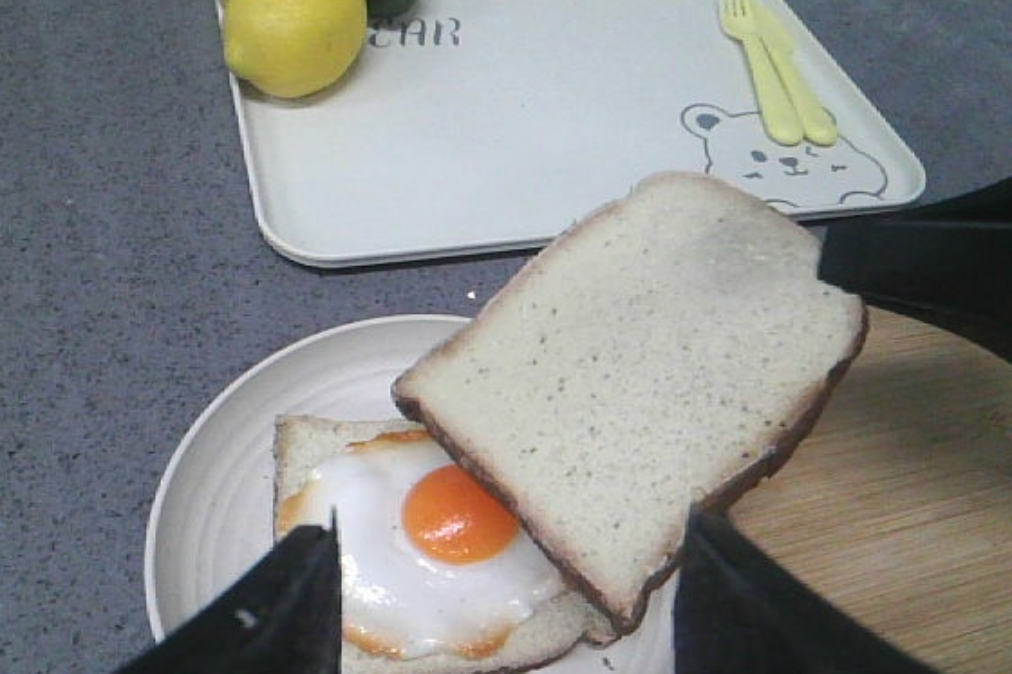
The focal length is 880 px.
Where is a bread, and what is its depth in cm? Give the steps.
Location: (655, 364)
Opposite edges: (539, 254), (760, 478)
Size in the image = √((760 - 539)² + (478 - 254)²) = 315 px
Physical size ≈ 10.0 cm
Depth = focal length × physical size / size in the image = 880 × 10.0 / 315 = 27.9 cm
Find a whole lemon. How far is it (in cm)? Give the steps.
Location: (293, 29)
Opposite edges: (223, 37), (364, 37)
Size in the image = 364 - 223 = 141 px
Physical size ≈ 7.2 cm
Depth = focal length × physical size / size in the image = 880 × 7.2 / 141 = 44.9 cm
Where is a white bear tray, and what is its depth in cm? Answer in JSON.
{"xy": [506, 111], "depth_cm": 50.9}
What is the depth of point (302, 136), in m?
0.47
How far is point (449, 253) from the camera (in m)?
0.43
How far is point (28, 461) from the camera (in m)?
0.34
